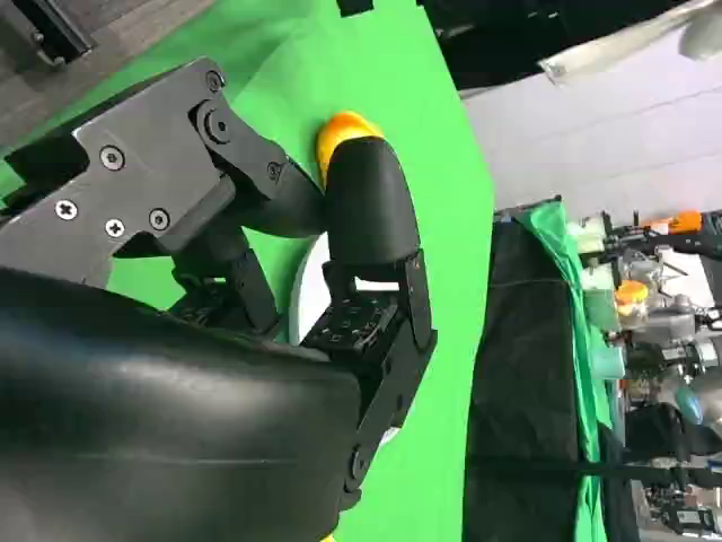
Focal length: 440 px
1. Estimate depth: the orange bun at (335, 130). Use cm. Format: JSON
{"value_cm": 40.1}
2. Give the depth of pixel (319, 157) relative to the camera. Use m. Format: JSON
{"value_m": 0.403}
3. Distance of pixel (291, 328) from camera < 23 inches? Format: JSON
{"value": true}
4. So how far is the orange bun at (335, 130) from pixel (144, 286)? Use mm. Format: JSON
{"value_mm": 226}
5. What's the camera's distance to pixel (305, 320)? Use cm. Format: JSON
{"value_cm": 32.7}
